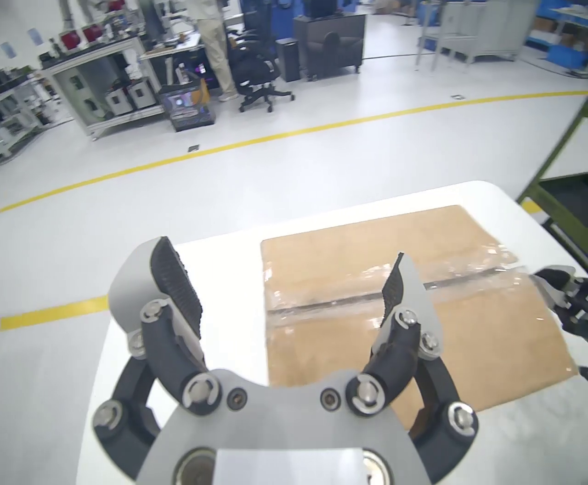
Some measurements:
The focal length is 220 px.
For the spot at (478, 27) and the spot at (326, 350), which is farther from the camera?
the spot at (478, 27)
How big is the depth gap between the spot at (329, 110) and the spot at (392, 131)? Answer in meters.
0.37m
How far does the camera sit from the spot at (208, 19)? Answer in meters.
2.25m
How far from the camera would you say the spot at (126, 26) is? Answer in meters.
2.16m
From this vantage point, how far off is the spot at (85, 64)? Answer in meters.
2.16m
